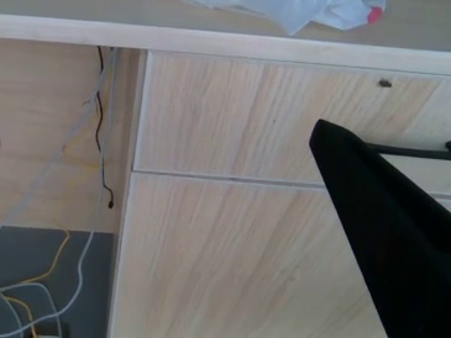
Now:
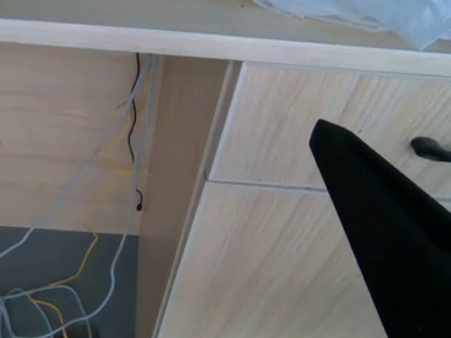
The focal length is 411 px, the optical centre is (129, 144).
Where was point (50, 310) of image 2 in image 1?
[20, 307]
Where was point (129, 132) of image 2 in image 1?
[96, 129]
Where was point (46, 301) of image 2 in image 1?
[16, 298]
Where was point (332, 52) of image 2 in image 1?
[232, 41]
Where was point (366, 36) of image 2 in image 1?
[268, 25]
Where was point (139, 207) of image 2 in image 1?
[110, 205]
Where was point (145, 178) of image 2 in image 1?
[115, 175]
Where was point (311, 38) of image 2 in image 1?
[212, 27]
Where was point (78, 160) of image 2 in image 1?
[48, 158]
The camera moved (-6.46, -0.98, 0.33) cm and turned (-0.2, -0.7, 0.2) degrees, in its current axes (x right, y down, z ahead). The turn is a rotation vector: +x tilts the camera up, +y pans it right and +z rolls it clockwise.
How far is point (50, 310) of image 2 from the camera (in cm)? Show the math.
Same point in image 1: (20, 307)
Lens distortion: small
Without the rotation = (20, 307) rotated by (0.2, 0.7, -0.2) degrees = (26, 305)
Parallax in x = 26 - 50 = -24 px
Pixels from centre = 26 - 129 = -103 px
Depth = (focal length × move right - pixels from centre × move ahead) / parallax = (411 × (-6.46) - (-103) × 0.33) / (-24) = (-2655.06 - (-33.99)) / (-24) = -2621.07 / (-24) = 109.2 cm
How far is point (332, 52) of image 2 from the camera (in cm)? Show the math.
Same point in image 1: (232, 41)
Lens distortion: small
Without the rotation = (232, 41) rotated by (0.2, 0.7, -0.2) degrees = (237, 39)
Parallax in x = 237 - 332 = -95 px
Pixels from centre = 237 - 129 = 108 px
Depth = (focal length × move right - pixels from centre × move ahead) / parallax = (411 × (-6.46) - 108 × 0.33) / (-95) = (-2655.06 - 35.64) / (-95) = -2690.7 / (-95) = 28.3 cm
